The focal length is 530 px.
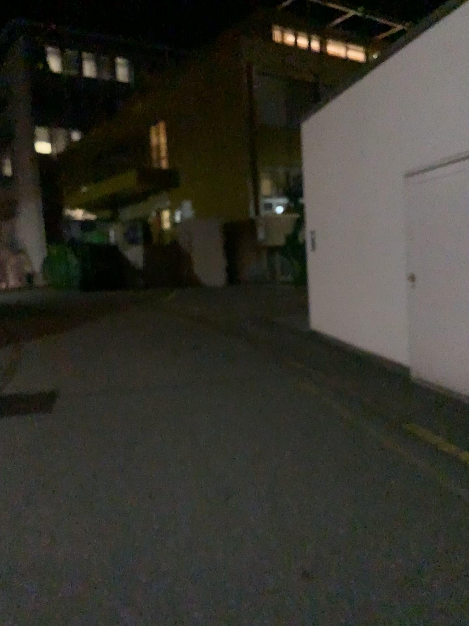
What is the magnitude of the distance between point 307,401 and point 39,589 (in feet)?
10.1

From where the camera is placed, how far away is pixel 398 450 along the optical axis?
3793mm

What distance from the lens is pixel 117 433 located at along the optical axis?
424 cm

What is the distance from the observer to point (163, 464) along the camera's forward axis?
143 inches

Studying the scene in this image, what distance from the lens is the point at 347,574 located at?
93.9 inches

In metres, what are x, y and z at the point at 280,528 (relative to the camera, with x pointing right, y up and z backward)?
(0.25, -1.16, -2.78)

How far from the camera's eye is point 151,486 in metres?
3.30

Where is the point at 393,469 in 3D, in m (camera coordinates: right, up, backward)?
(1.05, -1.07, -3.48)

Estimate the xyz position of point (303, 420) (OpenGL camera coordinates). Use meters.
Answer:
(0.58, -0.96, -4.46)

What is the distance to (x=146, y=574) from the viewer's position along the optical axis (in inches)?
95.5

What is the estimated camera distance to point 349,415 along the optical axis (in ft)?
14.9

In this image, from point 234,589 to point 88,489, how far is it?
52.1 inches

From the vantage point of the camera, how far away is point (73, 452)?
3863 mm

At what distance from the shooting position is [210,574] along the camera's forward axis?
2412 millimetres

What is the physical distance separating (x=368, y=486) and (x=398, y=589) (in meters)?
0.98
